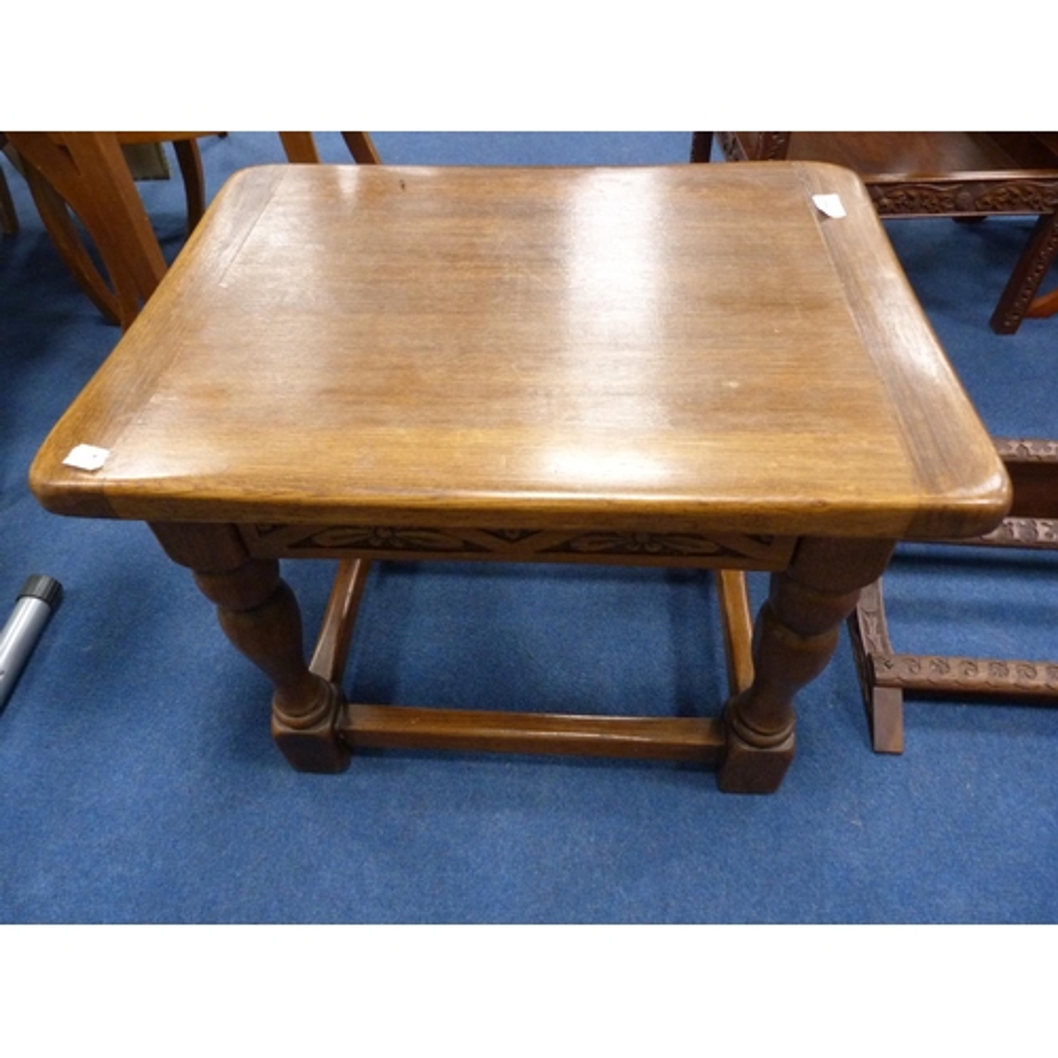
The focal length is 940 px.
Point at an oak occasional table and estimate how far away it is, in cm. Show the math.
Pixel: (538, 417)
Edge pixels: (64, 417), (978, 426)
Apparent size = √((978 − 64)² + (426 − 417)²) = 914 px
Real size ≈ 64.4 cm
Depth = focal length × real size / apparent size = 940 × 64.4 / 914 = 66.2 cm
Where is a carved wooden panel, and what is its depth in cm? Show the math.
Pixel: (517, 546)
Edge pixels: (246, 538), (792, 551)
Apparent size = √((792 − 246)² + (551 − 538)²) = 546 px
Real size ≈ 37.4 cm
Depth = focal length × real size / apparent size = 940 × 37.4 / 546 = 64.4 cm
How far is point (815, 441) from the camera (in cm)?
60.6
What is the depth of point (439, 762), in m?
0.92
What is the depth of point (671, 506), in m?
0.58
